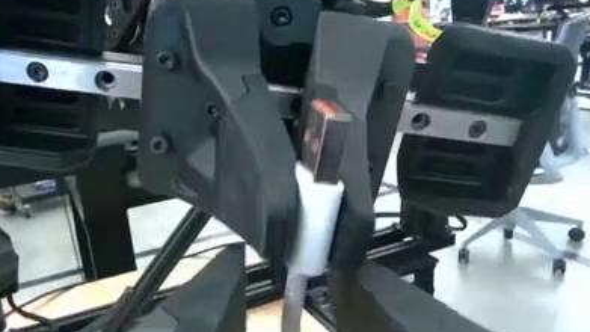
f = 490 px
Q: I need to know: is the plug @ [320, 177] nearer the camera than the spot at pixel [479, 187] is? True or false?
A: true
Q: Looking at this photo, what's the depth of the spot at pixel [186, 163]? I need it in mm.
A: 135 mm
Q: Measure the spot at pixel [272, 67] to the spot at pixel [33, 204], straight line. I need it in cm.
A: 389.4 cm
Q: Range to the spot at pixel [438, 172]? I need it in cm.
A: 18.0 cm
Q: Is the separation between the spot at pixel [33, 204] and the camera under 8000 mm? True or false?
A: true
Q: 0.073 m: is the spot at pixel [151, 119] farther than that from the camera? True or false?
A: true
